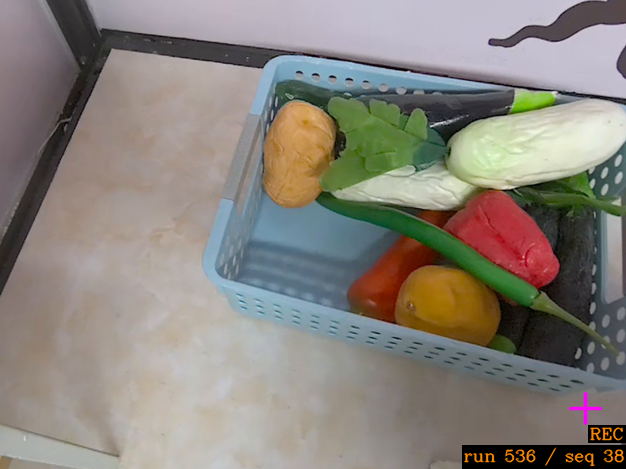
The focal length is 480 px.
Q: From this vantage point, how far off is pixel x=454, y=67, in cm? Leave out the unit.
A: 55.4
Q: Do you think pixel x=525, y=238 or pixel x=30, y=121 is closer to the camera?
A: pixel x=525, y=238
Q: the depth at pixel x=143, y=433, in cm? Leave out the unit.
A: 36.2
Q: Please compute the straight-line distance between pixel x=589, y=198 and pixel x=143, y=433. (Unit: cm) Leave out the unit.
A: 37.2
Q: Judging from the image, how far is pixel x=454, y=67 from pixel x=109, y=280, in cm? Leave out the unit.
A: 41.5
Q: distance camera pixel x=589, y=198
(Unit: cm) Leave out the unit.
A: 37.5
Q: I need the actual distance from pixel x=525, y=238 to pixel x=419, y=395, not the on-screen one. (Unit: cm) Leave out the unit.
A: 13.5
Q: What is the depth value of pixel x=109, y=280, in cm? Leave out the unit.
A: 41.8
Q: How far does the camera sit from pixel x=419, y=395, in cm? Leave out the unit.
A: 38.9
